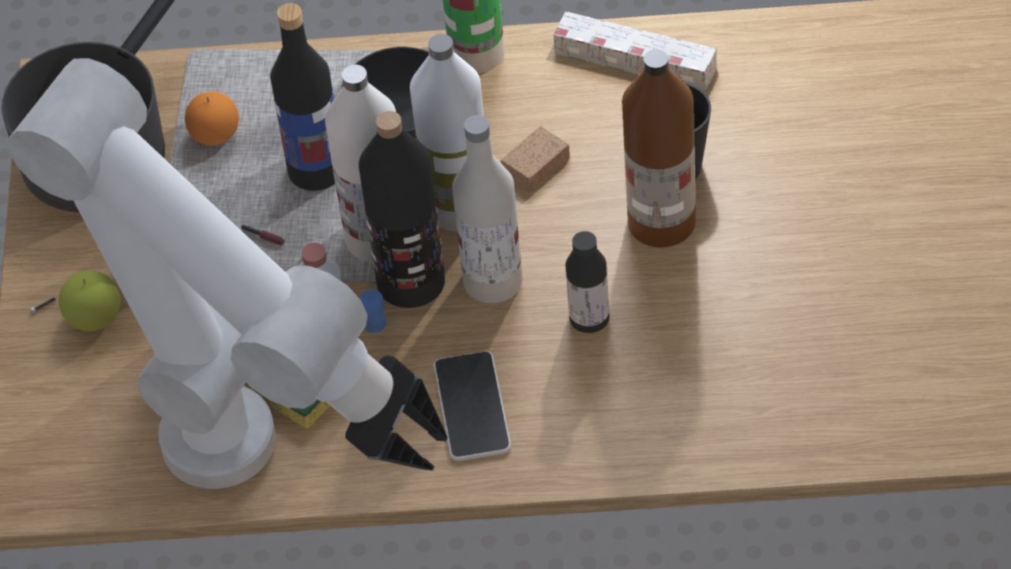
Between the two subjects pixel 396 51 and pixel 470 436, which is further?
pixel 396 51

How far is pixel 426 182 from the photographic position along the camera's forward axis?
3.742 m

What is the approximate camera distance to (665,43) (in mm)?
4102

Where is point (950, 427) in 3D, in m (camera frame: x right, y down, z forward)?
(0.540, 0.173, 3.740)

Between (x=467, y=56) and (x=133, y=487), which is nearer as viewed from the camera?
(x=133, y=487)

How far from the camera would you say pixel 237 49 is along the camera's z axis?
4198mm

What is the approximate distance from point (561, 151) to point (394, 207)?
1.150ft

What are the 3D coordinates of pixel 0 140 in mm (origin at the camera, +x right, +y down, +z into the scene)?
(-879, -251, 5360)

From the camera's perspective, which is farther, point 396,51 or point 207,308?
point 396,51

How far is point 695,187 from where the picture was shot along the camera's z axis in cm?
399.7

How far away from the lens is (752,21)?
417.0 cm

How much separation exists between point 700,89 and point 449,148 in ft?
1.137

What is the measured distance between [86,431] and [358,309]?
1.901 ft

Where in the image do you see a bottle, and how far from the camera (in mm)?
[659,154], 3795 mm

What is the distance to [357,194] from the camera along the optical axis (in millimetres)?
3846

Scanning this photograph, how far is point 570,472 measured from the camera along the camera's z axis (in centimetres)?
373.4

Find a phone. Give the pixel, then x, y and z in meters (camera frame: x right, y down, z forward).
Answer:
[471,406], at (-0.041, 0.150, 3.793)

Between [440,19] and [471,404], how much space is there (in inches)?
70.38

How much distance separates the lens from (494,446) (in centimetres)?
375.4
